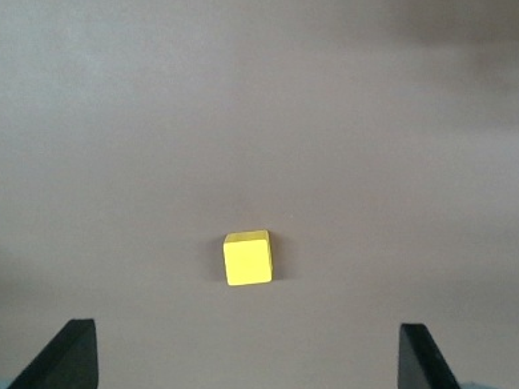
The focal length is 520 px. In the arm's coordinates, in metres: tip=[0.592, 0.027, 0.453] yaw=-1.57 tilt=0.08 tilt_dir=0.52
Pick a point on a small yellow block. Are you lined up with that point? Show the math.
Small yellow block: at (246, 259)
Spot straight below the gripper: (289, 181)
Error right in the picture ≈ -0.047 m
Error up in the picture ≈ -0.081 m
Picture right, in the arm's axes = (cos(yaw), sin(yaw)) = (cos(-1.57), sin(-1.57)) = (0.001, -1.000)
Picture up, in the arm's axes = (-sin(yaw), cos(yaw)) = (1.000, 0.001)
Move = error right × picture right + error up × picture up = -0.047 × (0.001, -1.000) + (-0.081) × (1.000, 0.001) = (-0.081, 0.047) m
Goal = tip + move = (0.592, 0.027) + (-0.081, 0.047) = (0.511, 0.074) m
Length of the move = √((-0.081)² + 0.047²) = 0.094 m
Lined up (within 0.02 m)? 0.094 ≥ 0.02, so no
